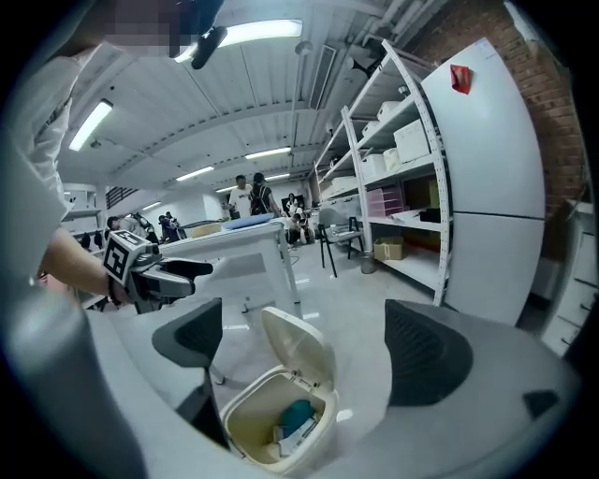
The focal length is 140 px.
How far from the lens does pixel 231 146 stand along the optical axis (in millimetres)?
3159

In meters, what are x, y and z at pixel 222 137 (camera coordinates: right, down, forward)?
(-1.888, -2.243, 2.670)

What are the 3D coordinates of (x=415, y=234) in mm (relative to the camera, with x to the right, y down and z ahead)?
(1297, 5, 1392)

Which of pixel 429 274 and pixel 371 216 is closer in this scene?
pixel 429 274

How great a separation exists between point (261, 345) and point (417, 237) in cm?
183.3

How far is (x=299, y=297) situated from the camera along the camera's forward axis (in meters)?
1.319

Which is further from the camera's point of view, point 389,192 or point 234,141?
point 234,141

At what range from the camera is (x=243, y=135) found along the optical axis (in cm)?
283.6

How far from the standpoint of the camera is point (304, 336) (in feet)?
0.676

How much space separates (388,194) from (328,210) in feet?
2.814

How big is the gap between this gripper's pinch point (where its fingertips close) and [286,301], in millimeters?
398

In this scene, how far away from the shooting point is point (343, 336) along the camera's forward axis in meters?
0.785

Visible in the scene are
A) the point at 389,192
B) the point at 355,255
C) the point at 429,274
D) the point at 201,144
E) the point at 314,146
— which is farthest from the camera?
the point at 314,146

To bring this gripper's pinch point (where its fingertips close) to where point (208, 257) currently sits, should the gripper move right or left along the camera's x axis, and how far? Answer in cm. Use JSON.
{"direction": "left", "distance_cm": 29.2}

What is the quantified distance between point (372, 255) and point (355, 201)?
2.309 feet

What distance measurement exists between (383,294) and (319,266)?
104.3 centimetres

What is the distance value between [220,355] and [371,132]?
2.185 metres

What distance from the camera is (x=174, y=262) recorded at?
0.220 metres

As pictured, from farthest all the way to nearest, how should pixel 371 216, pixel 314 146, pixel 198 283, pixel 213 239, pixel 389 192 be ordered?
1. pixel 314 146
2. pixel 371 216
3. pixel 389 192
4. pixel 198 283
5. pixel 213 239

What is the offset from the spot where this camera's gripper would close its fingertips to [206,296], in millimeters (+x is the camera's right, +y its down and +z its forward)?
(-354, 180, 337)

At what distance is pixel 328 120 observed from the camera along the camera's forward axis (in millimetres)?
2833

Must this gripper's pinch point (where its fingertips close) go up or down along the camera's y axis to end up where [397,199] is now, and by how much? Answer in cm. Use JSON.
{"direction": "up", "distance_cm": 38.6}

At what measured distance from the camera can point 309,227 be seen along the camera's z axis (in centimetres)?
388.6

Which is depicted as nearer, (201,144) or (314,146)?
(201,144)

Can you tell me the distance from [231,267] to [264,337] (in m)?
0.594

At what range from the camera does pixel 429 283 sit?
0.798 metres

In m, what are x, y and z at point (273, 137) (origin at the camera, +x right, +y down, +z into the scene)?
(-0.778, -2.544, 3.294)
